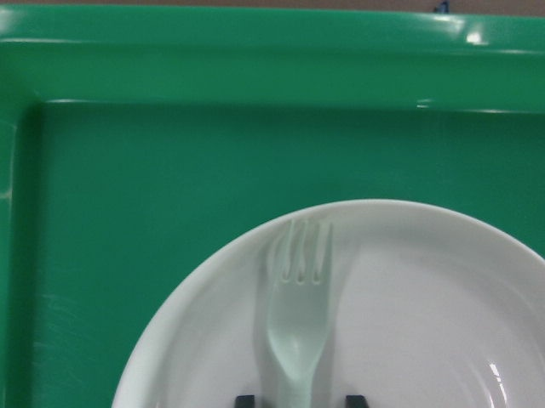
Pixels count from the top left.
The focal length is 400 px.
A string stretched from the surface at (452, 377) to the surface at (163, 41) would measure 16.1 cm.
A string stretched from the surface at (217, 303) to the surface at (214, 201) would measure 4.0 cm.
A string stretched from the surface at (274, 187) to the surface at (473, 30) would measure 8.8 cm.
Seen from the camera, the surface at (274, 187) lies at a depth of 15.9 cm.
